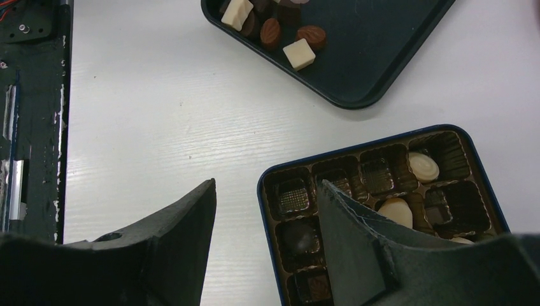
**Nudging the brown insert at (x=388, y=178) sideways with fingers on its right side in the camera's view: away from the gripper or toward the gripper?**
toward the gripper

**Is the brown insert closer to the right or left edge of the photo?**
right

